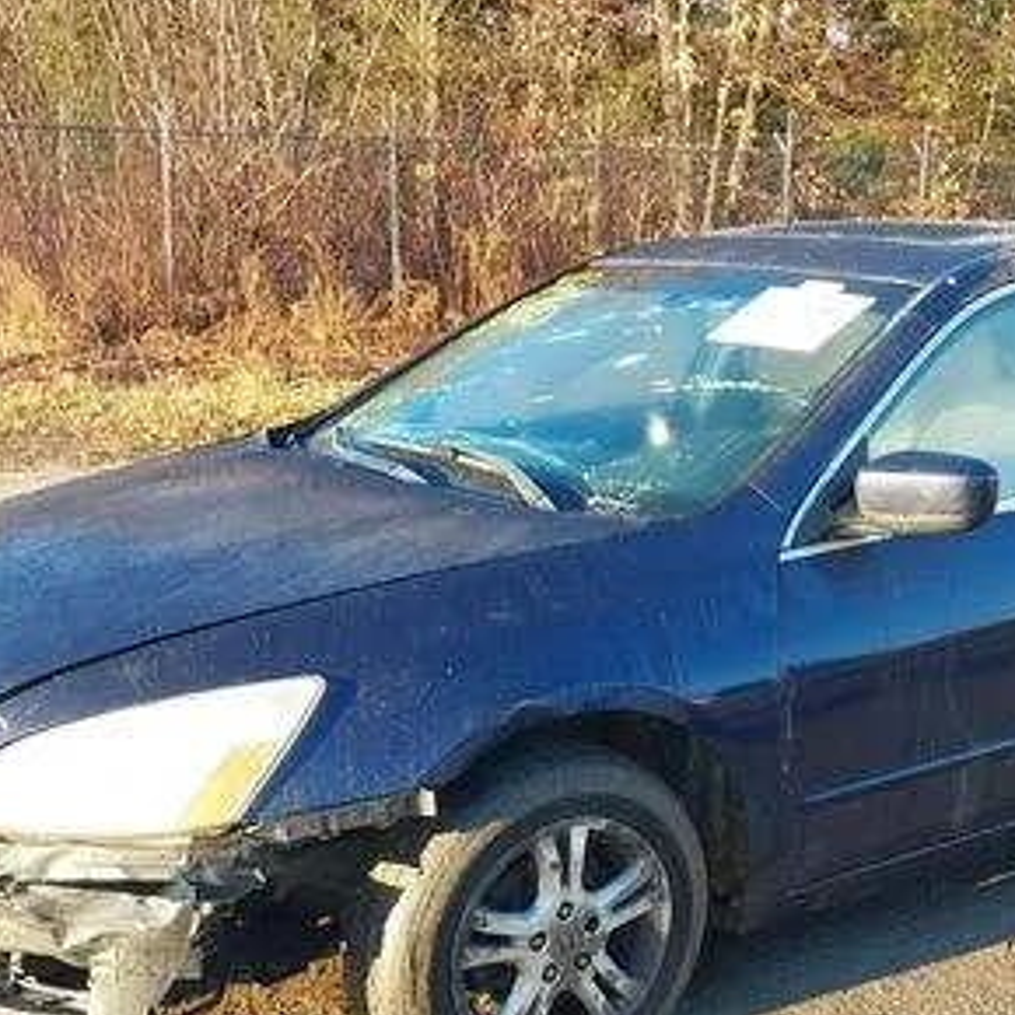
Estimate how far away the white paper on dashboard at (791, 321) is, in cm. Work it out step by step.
Endpoints: (707, 339), (874, 299)
Real size: about 40.2 cm
Apparent size = sqrt((874 - 707)^2 + (339 - 299)^2) = 172 px
Focal length: about 1850 px
Distance = focal length * real size / apparent size = 1850 * 40.2 / 172 = 432.4 cm
